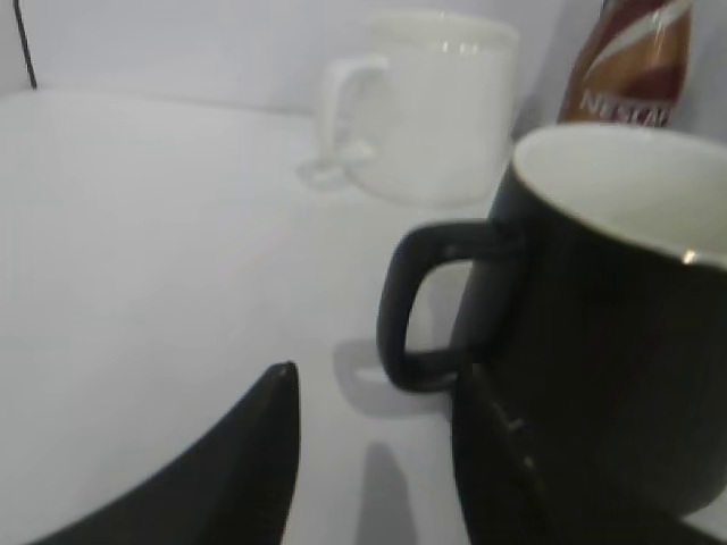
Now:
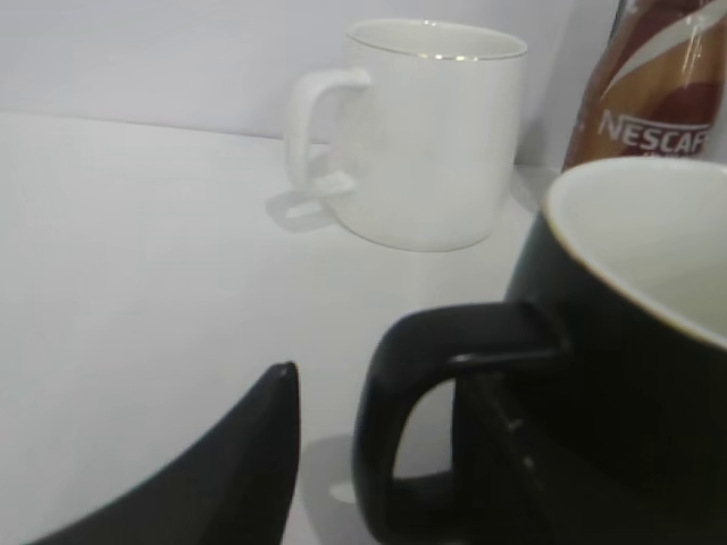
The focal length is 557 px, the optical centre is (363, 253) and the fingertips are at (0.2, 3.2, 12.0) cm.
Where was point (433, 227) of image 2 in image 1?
[437, 187]
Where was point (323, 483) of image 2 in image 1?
[351, 368]
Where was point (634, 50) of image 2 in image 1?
[609, 40]
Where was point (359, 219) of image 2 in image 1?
[375, 181]
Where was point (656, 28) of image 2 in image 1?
[626, 23]
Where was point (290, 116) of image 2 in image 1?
[320, 95]
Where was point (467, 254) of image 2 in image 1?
[467, 210]
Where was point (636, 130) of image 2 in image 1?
[611, 105]
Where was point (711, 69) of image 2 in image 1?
[675, 55]
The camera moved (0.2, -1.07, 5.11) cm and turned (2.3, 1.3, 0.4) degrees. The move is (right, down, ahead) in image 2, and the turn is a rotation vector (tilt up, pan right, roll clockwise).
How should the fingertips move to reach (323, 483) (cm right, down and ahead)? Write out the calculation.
Same point in image 1: (351, 368)
Lens distortion: small
Corrected for the turn = (351, 368) rotated by (-2.3, -1.3, -0.4) degrees = (339, 392)
Disparity in y = 392 - 483 = -91 px
Pixels from centre = 392 - 253 = 139 px
Depth = (focal length × move down - pixels from centre × move ahead) / disparity = (557 × (-1.07) - 139 × 5.11) / (-91) = (-595.99 - 710.29) / (-91) = -1306.28 / (-91) = 14.4 cm
Right of the camera = (x - centre x) × depth / focal length = (323 - 363) × 14.4 / 557 = -1.0 cm
Down from the camera = (y - centre y) × depth / focal length = (483 - 253) × 14.4 / 557 = 5.9 cm
From the fingertips = (right, down, depth) - fingertips = (-1.0, 5.9, 14.4) - (0.2, 3.2, 12.0) = (-1.2, 2.7, 2.4) cm
If I closed now, would that point be between the fingertips? no
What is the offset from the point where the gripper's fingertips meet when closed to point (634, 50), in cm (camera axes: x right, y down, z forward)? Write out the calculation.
Same point in image 1: (609, 40)
Lens distortion: small
Corrected for the turn = (609, 40) rotated by (-2.3, -1.3, -0.4) degrees = (589, 66)
Disparity in x = 589 - 634 = -45 px
Pixels from centre = 589 - 363 = 226 px
Depth = (focal length × move right - pixels from centre × move ahead) / disparity = (557 × 0.2 - 226 × 5.11) / (-45) = (111.4 - 1154.86) / (-45) = -1043.46 / (-45) = 23.2 cm
Right of the camera ≈ 11.1 cm
Down from the camera ≈ -8.3 cm
From the fingertips = (right, down, depth) - fingertips = (11.1, -8.3, 23.2) - (0.2, 3.2, 12.0) = (10.9, -11.5, 11.2) cm
If I closed now, would that point be between the fingertips? no
